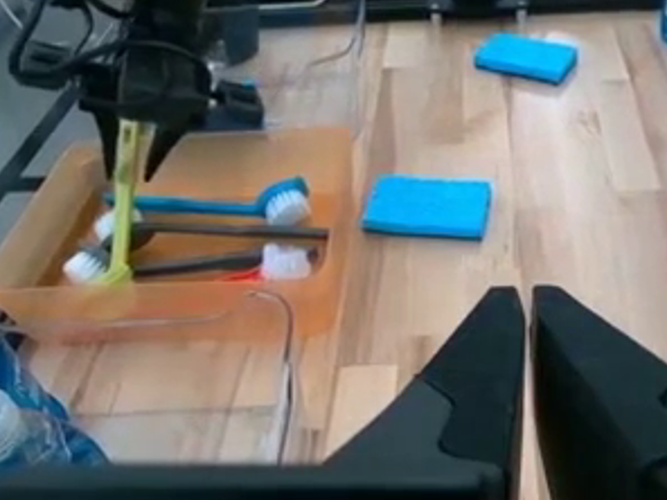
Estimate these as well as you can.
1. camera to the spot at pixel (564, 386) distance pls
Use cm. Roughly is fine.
Close to 8 centimeters.
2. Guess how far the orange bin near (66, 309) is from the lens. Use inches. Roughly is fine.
22 inches from the camera.
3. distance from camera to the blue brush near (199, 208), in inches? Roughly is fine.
26 inches from the camera.
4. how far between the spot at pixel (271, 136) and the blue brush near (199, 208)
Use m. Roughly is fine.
~0.09 meters
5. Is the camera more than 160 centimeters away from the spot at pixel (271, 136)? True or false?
False.
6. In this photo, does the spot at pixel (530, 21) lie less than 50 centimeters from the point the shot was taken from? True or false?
False.
